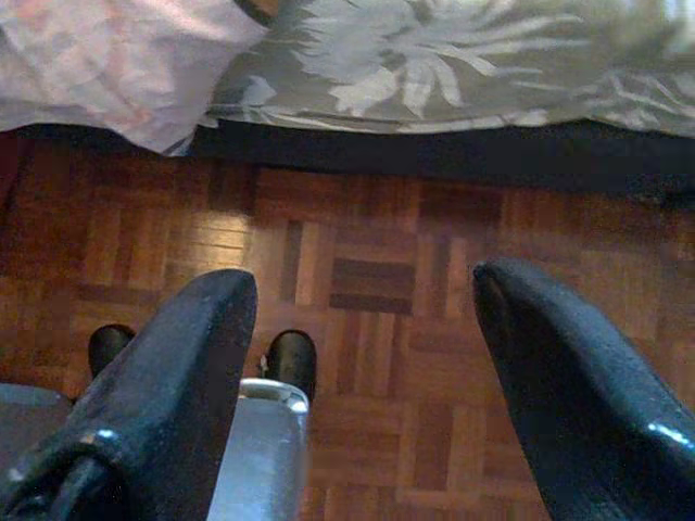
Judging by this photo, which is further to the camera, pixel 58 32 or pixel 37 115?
pixel 37 115

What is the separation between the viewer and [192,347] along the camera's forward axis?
6.5 cm

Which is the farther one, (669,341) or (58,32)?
(669,341)

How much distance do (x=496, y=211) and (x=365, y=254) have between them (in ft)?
0.724

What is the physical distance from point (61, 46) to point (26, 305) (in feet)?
1.699

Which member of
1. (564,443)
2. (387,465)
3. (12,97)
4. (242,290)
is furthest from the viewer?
(387,465)

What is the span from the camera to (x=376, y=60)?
35.8 centimetres

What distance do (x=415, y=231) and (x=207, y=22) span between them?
46.4cm

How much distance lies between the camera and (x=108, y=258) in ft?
2.181

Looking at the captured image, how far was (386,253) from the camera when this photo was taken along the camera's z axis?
0.679 meters

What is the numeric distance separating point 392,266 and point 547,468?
608mm

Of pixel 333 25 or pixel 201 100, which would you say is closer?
pixel 333 25

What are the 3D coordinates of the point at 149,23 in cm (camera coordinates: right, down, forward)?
(-12.6, -15.0, 27.4)

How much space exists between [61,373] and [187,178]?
1.151ft

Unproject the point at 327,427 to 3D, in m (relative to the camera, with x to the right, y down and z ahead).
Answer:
(-0.029, 0.259, 0.661)

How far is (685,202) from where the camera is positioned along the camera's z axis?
65.1 centimetres

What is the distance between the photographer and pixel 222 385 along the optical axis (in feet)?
0.251

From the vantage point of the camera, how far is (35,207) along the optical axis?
67.1cm

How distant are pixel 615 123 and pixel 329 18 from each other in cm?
31.8

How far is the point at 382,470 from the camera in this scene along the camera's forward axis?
2.162 feet

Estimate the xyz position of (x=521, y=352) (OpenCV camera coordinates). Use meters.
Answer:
(0.033, 0.018, 0.080)

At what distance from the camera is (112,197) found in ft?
2.206

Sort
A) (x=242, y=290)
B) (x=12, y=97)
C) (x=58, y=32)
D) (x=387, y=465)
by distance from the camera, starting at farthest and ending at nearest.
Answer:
1. (x=387, y=465)
2. (x=12, y=97)
3. (x=58, y=32)
4. (x=242, y=290)
